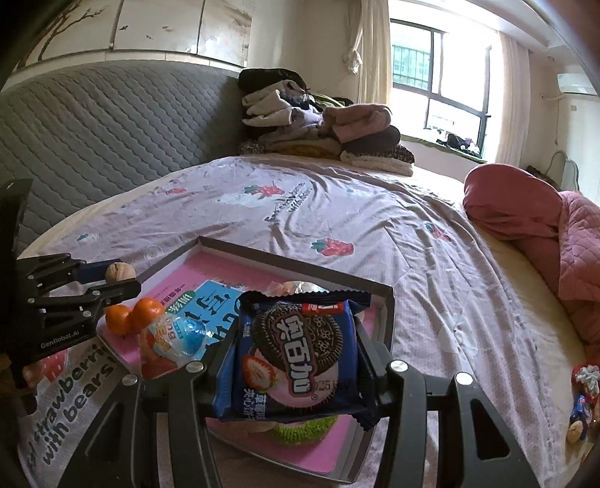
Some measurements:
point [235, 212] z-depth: 0.48 m
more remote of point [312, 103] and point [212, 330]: point [312, 103]
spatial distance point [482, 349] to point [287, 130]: 1.28 m
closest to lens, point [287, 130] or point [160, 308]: point [160, 308]
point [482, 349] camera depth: 0.21 m
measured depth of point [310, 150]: 1.14 m
